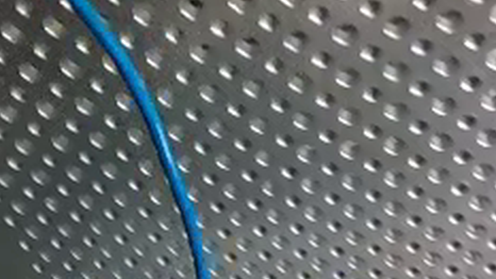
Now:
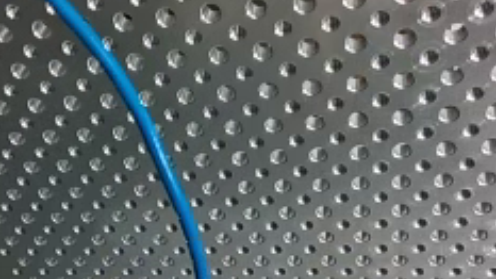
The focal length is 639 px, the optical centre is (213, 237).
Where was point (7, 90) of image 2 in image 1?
[66, 126]
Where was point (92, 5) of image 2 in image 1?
[163, 38]
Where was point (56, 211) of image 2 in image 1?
[107, 246]
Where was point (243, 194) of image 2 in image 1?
[304, 222]
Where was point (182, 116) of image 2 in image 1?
[247, 146]
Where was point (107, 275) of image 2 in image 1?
out of view
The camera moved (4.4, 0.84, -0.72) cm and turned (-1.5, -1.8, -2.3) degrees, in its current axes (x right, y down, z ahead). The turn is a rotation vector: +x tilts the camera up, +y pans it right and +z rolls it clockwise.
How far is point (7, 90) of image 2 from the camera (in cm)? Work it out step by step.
In image 1: (66, 126)
Lens distortion: small
Corrected for the turn = (66, 126) rotated by (1.5, 1.8, 2.3) degrees = (91, 104)
Parallax in x = 91 − 7 = 84 px
Pixels from centre = 91 − 213 = -122 px
Depth = (focal length × move right − pixels from centre × move ahead) ÷ parallax = (639 × 4.4 − (-122) × (-0.72)) ÷ 84 = (2811.6 − 87.84) ÷ 84 = 2723.76 ÷ 84 = 32.4 cm
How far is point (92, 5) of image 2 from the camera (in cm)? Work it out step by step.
In image 1: (163, 38)
Lens distortion: small
Corrected for the turn = (163, 38) rotated by (1.5, 1.8, 2.3) degrees = (191, 18)
Parallax in x = 191 − 92 = 99 px
Pixels from centre = 191 − 213 = -22 px
Depth = (focal length × move right − pixels from centre × move ahead) ÷ parallax = (639 × 4.4 − (-22) × (-0.72)) ÷ 99 = (2811.6 − 15.84) ÷ 99 = 2795.76 ÷ 99 = 28.2 cm
